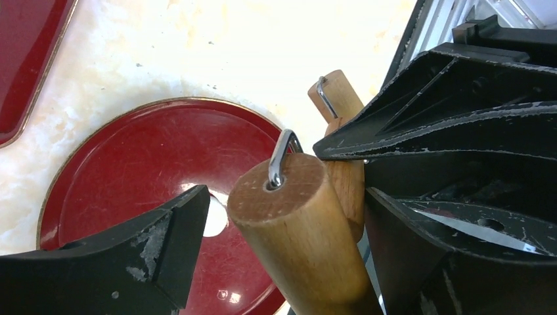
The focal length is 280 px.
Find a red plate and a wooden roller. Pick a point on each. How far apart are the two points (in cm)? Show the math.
Red plate: pixel (184, 142), depth: about 32.8 cm
Wooden roller: pixel (289, 220), depth: about 8.8 cm
Gap across the image: about 12.1 cm
Depth gap = 32.8 - 8.8 = 24.0 cm
Distance = sqrt(gap across the image^2 + depth gap^2) = sqrt(12.1^2 + 24.0^2) = 26.9 cm
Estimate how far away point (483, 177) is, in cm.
12.8
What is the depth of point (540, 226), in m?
0.109
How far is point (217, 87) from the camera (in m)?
0.340
